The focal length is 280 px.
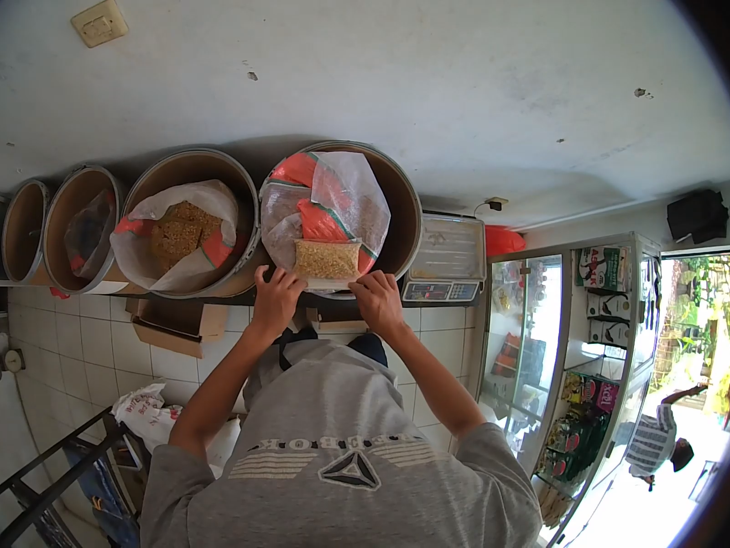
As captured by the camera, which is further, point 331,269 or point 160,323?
point 160,323

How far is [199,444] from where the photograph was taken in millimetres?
299

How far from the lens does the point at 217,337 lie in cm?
113.9

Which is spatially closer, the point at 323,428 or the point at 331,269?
the point at 323,428

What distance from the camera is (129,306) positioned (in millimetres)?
978

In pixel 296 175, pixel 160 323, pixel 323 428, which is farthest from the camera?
pixel 160 323

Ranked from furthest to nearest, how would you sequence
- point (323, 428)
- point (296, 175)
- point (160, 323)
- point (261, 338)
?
point (160, 323) > point (296, 175) > point (261, 338) > point (323, 428)

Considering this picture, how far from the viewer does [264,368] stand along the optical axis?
46.3 cm

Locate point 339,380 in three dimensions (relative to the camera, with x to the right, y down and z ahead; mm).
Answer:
(-35, 155, 388)

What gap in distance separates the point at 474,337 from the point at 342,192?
128.9cm

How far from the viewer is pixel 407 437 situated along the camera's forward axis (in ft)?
0.92

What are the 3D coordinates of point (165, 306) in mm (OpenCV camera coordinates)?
(-850, 142, 978)

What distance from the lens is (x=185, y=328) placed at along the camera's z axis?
1026 millimetres

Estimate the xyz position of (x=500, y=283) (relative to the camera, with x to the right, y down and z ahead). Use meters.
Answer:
(0.749, 0.052, 1.421)

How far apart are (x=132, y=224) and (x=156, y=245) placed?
0.504 ft

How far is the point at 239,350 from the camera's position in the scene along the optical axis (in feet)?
1.41

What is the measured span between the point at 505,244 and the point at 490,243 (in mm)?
92

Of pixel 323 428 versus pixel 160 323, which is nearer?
pixel 323 428

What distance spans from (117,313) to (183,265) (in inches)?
45.67

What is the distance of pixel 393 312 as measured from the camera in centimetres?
52.1

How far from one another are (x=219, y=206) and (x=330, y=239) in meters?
0.25

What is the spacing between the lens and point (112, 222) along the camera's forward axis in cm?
55.6

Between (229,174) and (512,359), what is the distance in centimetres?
167.6
